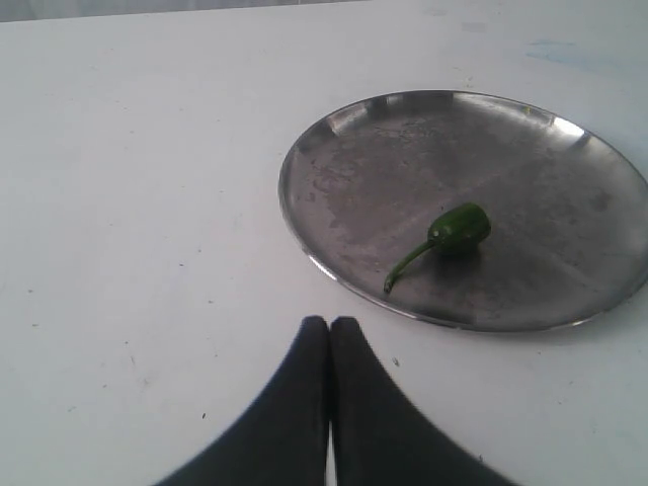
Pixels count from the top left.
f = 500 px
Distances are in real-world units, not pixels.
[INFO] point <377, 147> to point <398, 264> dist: 13.1 cm
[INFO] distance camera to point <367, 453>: 6.6 cm
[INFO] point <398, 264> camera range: 30.5 cm
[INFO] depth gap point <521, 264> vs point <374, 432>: 23.6 cm
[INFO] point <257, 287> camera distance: 30.1 cm
